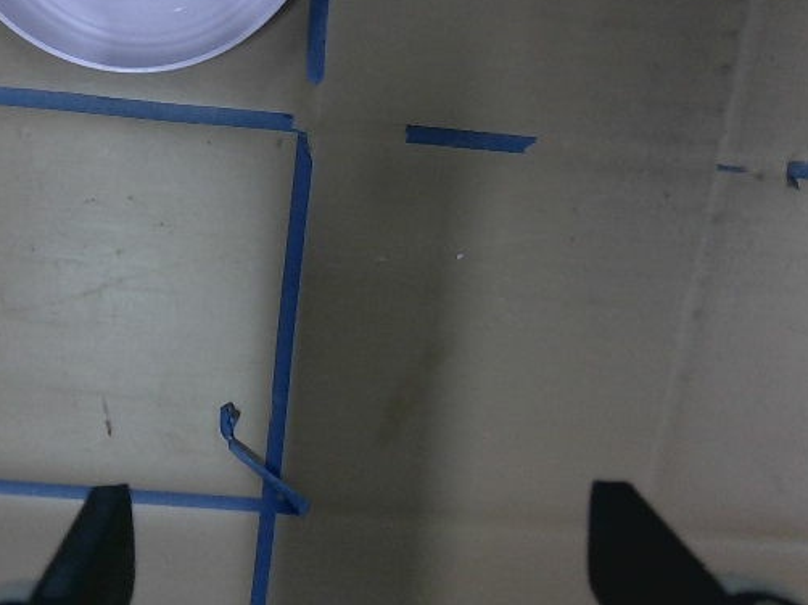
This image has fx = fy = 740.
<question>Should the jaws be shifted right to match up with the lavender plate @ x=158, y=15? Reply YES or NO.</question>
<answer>NO.</answer>
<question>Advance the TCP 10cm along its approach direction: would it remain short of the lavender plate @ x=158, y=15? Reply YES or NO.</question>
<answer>YES.</answer>
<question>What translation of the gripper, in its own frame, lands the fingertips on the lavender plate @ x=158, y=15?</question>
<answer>9.2cm left, 14.3cm up and 25.3cm forward.</answer>
